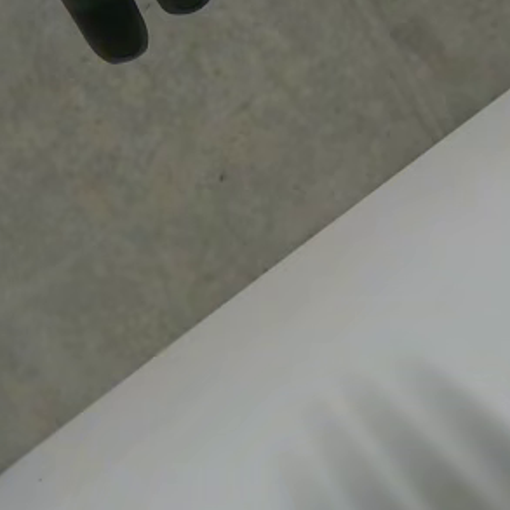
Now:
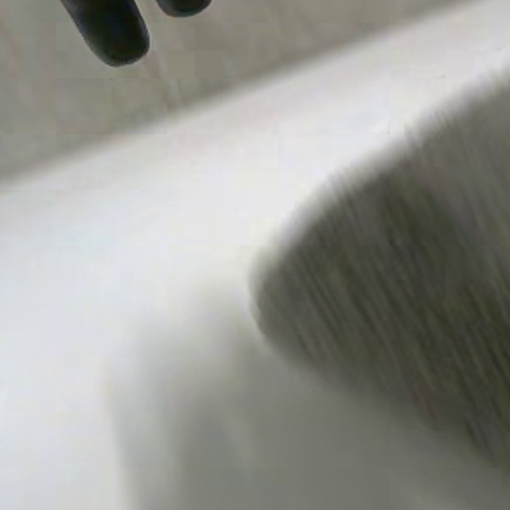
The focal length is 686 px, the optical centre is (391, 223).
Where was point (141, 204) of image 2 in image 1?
[473, 211]
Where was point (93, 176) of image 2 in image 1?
[401, 204]
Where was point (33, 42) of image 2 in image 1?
[320, 106]
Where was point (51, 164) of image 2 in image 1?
[350, 206]
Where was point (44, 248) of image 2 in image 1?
[407, 263]
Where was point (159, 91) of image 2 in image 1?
[421, 123]
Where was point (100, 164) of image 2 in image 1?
[399, 194]
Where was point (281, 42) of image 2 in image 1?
out of view
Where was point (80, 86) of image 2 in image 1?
[361, 134]
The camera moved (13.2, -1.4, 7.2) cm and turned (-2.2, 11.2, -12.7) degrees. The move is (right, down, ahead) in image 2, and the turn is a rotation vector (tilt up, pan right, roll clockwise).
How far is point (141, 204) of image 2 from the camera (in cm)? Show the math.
Match in image 1: (473, 211)
Lens distortion: small
Corrected for the turn = (473, 211) rotated by (2.2, -11.2, 12.7) degrees = (343, 188)
Disparity in x = 343 - 141 = 202 px
Pixels from centre = 343 - 391 = -48 px
Depth = (focal length · move right - pixels from centre · move ahead) / disparity = (686 · 13.2 - (-48) · 7.2) / 202 = (9055.2 - (-345.6)) / 202 = 9400.8 / 202 = 46.5 cm
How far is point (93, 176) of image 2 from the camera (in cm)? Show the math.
Match in image 1: (401, 204)
Lens distortion: small
Corrected for the turn = (401, 204) rotated by (2.2, -11.2, 12.7) degrees = (274, 165)
Disparity in x = 274 - 93 = 181 px
Pixels from centre = 274 - 391 = -117 px
Depth = (focal length · move right - pixels from centre · move ahead) / disparity = (686 · 13.2 - (-117) · 7.2) / 181 = (9055.2 - (-842.4)) / 181 = 9897.6 / 181 = 54.7 cm
